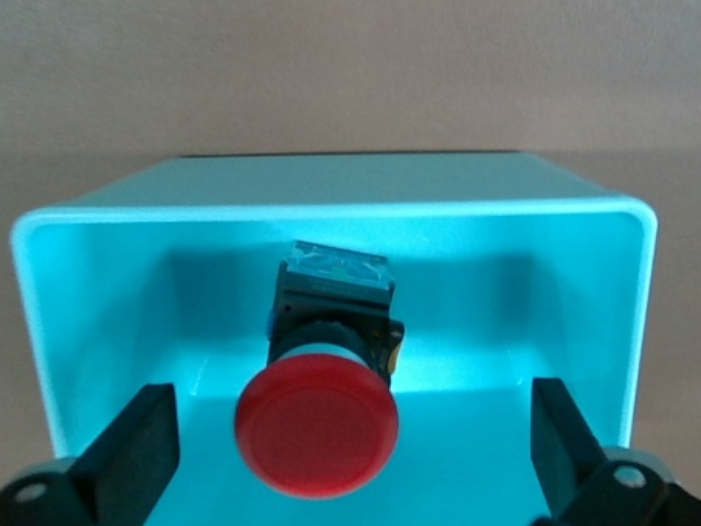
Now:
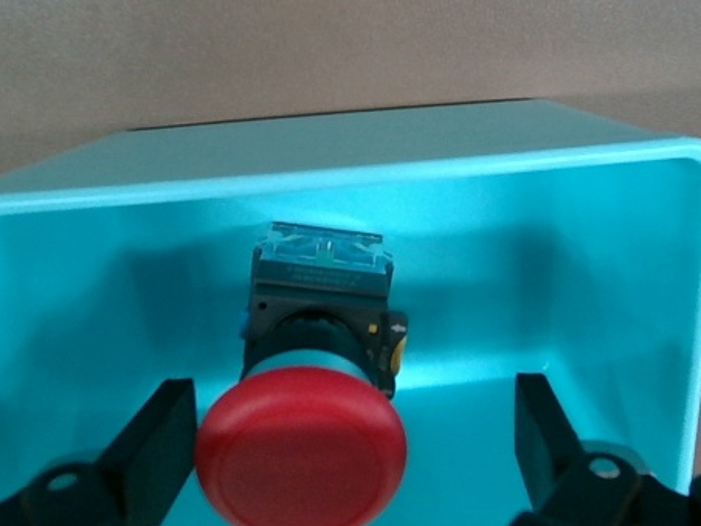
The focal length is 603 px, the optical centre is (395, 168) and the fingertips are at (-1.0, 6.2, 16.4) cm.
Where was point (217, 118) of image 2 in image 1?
[256, 152]
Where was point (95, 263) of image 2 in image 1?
[148, 263]
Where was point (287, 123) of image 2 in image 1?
[314, 160]
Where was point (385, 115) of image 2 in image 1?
[396, 159]
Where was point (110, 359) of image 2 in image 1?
[154, 343]
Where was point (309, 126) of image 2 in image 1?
[333, 164]
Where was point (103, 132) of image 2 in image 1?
[161, 157]
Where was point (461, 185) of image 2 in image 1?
[455, 219]
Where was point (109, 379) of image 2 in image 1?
[151, 360]
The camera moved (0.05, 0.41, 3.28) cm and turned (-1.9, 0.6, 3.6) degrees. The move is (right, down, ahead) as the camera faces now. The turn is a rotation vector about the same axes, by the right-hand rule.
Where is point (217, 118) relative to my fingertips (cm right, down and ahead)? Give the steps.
Match in image 1: (256, 152)
Lens distortion: small
Without the rotation = (256, 152) rotated by (1.9, -0.6, -3.6) degrees = (248, 141)
Parallax in x = 248 - 217 = 31 px
Pixels from centre = 248 - 395 = -147 px
Depth = (focal length * move right - pixels from centre * move ahead) / parallax = (603 * 0.05 - (-147) * 3.28) / 31 = (30.15 - (-482.16)) / 31 = 512.31 / 31 = 16.5 cm
Right of the camera = (x - centre x) * depth / focal length = (217 - 395) * 16.5 / 603 = -4.9 cm
Down from the camera = (y - centre y) * depth / focal length = (118 - 168) * 16.5 / 603 = -1.4 cm
From the fingertips = (right, down, depth) - fingertips = (-4.9, -1.4, 16.5) - (-1.0, 6.2, 16.4) = (-3.9, -7.6, 0.1) cm
Between the fingers? no
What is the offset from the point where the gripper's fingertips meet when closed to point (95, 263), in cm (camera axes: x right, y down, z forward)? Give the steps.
Match in image 1: (148, 263)
Lens distortion: small
Without the rotation = (148, 263) rotated by (1.9, -0.6, -3.6) degrees = (148, 258)
Parallax in x = 148 - 95 = 53 px
Pixels from centre = 148 - 395 = -247 px
Depth = (focal length * move right - pixels from centre * move ahead) / parallax = (603 * 0.05 - (-247) * 3.28) / 53 = (30.15 - (-810.16)) / 53 = 840.31 / 53 = 15.9 cm
Right of the camera = (x - centre x) * depth / focal length = (95 - 395) * 15.9 / 603 = -7.9 cm
Down from the camera = (y - centre y) * depth / focal length = (263 - 168) * 15.9 / 603 = 2.5 cm
From the fingertips = (right, down, depth) - fingertips = (-7.9, 2.5, 15.9) - (-1.0, 6.2, 16.4) = (-6.9, -3.7, -0.5) cm
Between the fingers? no
